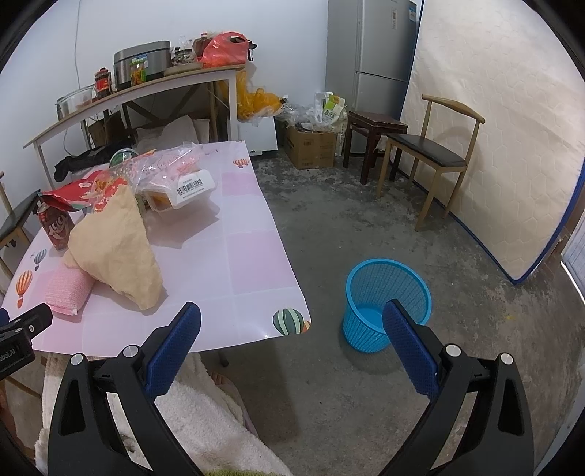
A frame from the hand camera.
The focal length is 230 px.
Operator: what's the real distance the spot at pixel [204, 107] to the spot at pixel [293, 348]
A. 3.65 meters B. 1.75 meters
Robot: B
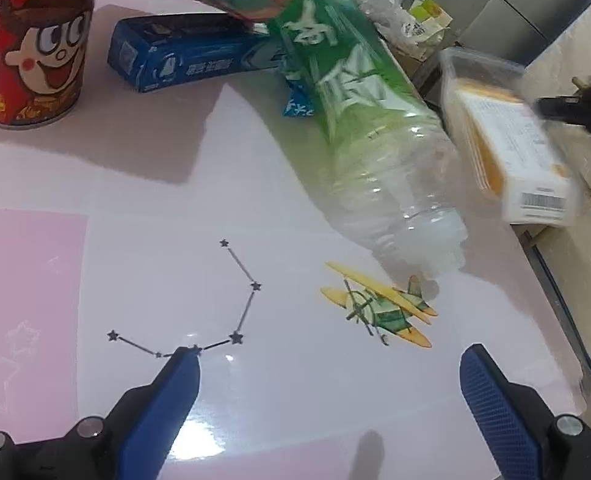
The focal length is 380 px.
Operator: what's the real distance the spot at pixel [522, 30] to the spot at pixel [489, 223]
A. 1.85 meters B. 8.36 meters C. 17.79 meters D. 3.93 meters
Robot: A
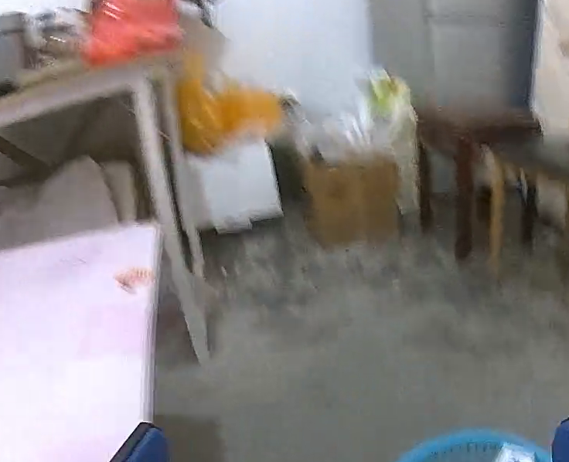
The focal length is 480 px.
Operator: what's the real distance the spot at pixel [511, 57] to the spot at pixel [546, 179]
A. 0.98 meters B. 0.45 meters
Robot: A
